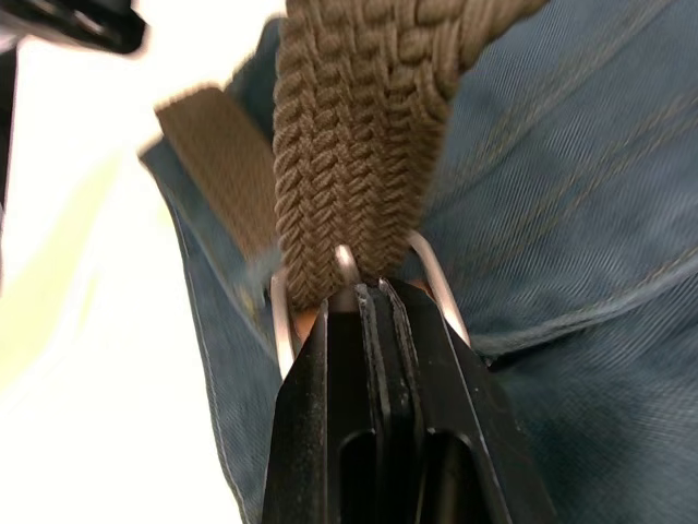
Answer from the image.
In this photo, of the spot at pixel (229,393) and the silver rectangular metal buckle at (438,283), the more distant one is the spot at pixel (229,393).
In this photo, of the spot at pixel (396,51) and the spot at pixel (629,357), the more distant one is the spot at pixel (629,357).
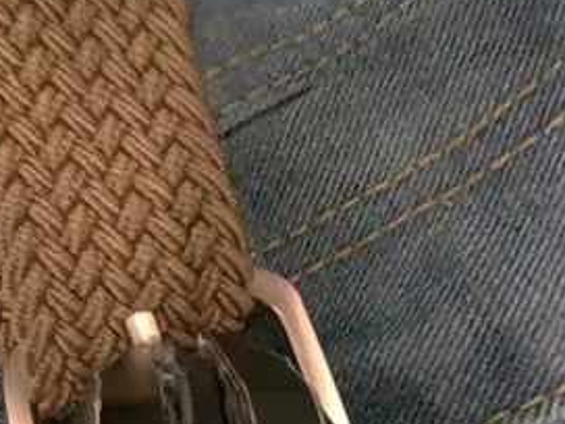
In this photo, of the spot at pixel (532,215) and the spot at pixel (140,279), the more distant one is the spot at pixel (532,215).
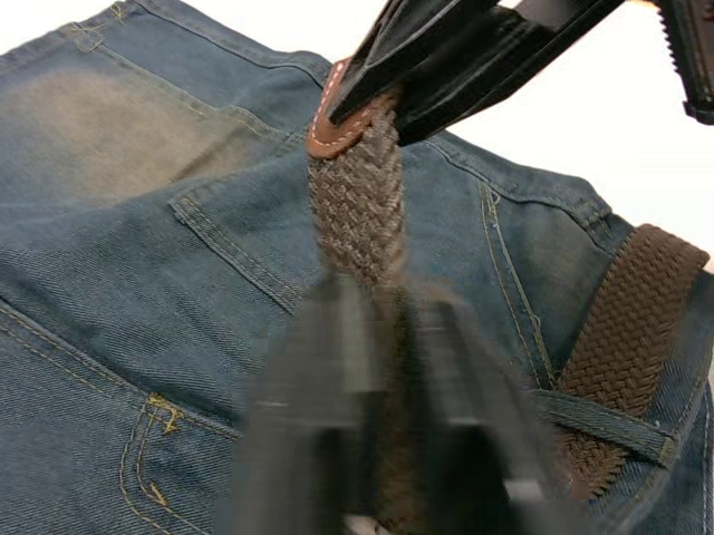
In this photo, of the braided belt at (357,201) and the spot at pixel (592,437), the more distant one is the spot at pixel (592,437).
